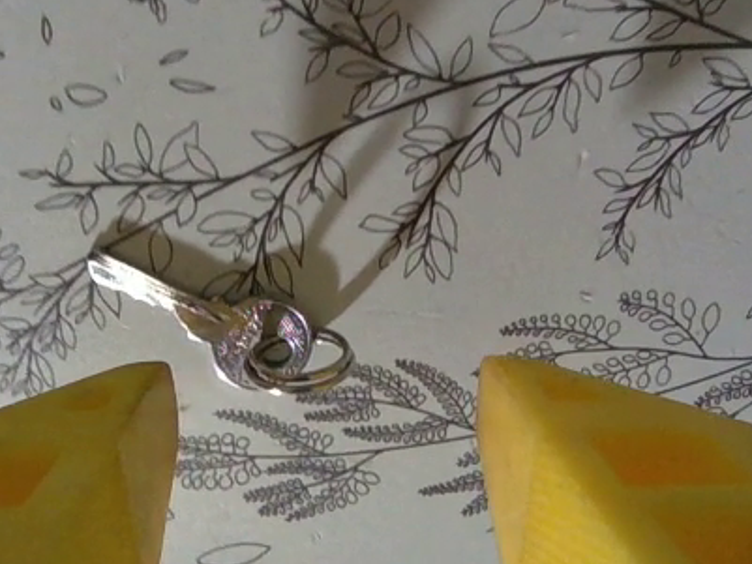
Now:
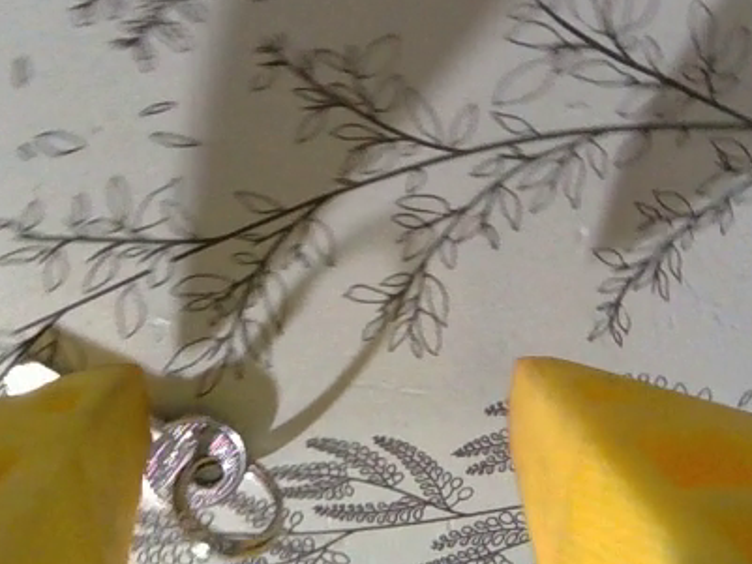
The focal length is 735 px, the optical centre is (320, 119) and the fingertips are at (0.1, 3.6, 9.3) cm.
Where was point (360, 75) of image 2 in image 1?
[361, 15]
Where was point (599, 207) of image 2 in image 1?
[598, 129]
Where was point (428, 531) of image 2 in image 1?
[452, 449]
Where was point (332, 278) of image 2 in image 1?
[346, 209]
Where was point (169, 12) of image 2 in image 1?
out of view
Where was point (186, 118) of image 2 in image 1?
[200, 65]
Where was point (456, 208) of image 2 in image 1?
[460, 138]
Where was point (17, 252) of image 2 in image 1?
[54, 198]
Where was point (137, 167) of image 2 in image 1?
[159, 113]
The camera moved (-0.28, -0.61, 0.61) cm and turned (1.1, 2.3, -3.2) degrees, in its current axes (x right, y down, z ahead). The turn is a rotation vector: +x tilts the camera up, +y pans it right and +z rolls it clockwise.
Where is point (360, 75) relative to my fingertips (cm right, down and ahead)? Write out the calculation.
Match in image 1: (361, 15)
Lens distortion: small
Without the rotation = (361, 15) rotated by (-1.1, -2.3, 3.2) degrees = (337, 31)
Parallax in y = 31 - 75 = -44 px
Pixels from centre = 31 - 119 = -88 px
Depth = (focal length * move down - pixels from centre * move ahead) / parallax = (735 * (-0.61) - (-88) * 0.61) / (-44) = (-448.35 - (-53.68)) / (-44) = -394.67 / (-44) = 9.0 cm
Right of the camera = (x - centre x) * depth / focal length = (360 - 320) * 9.0 / 735 = 0.5 cm
Down from the camera = (y - centre y) * depth / focal length = (75 - 119) * 9.0 / 735 = -0.5 cm
Offset = (right, down, depth) - fingertips = (0.5, -0.5, 9.0) - (0.1, 3.6, 9.3) = (0.4, -4.1, -0.3) cm
Between the fingers? no
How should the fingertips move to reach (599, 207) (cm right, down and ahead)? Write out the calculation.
Match in image 1: (598, 129)
Lens distortion: small
Without the rotation = (598, 129) rotated by (-1.1, -2.3, 3.2) degrees = (564, 157)
Parallax in y = 157 - 207 = -50 px
Pixels from centre = 157 - 119 = 38 px
Depth = (focal length * move down - pixels from centre * move ahead) / parallax = (735 * (-0.61) - 38 * 0.61) / (-50) = (-448.35 - 23.18) / (-50) = -471.53 / (-50) = 9.4 cm
Right of the camera = (x - centre x) * depth / focal length = (599 - 320) * 9.4 / 735 = 3.6 cm
Down from the camera = (y - centre y) * depth / focal length = (207 - 119) * 9.4 / 735 = 1.1 cm
Offset = (right, down, depth) - fingertips = (3.6, 1.1, 9.4) - (0.1, 3.6, 9.3) = (3.5, -2.5, 0.1) cm
Between the fingers? no
